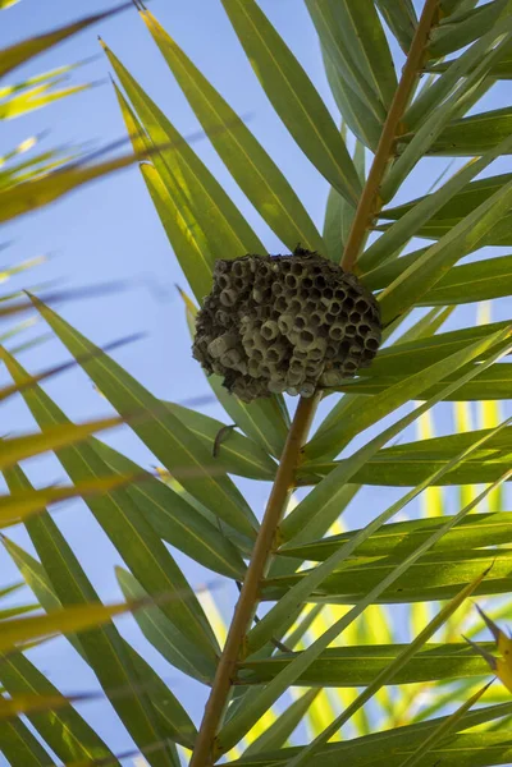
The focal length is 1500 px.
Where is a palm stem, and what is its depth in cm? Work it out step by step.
Pixel: (254, 583)
Edge pixels: (197, 765), (318, 394)
Span in pixels = √((318 - 197)² + (765 - 394)²) = 390 px
Actual span ≈ 13.9 cm
Depth = focal length × actual span / span in pixels = 1500 × 13.9 / 390 = 53.5 cm
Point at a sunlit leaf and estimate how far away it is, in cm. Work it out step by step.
Pixel: (238, 150)
Edge pixels: (141, 12), (312, 249)
Span in pixels = √((312 - 141)² + (249 - 12)²) = 292 px
Actual span ≈ 11.5 cm
Depth = focal length × actual span / span in pixels = 1500 × 11.5 / 292 = 59.1 cm
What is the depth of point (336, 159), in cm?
59.5
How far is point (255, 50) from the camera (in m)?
0.599
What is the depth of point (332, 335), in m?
0.533
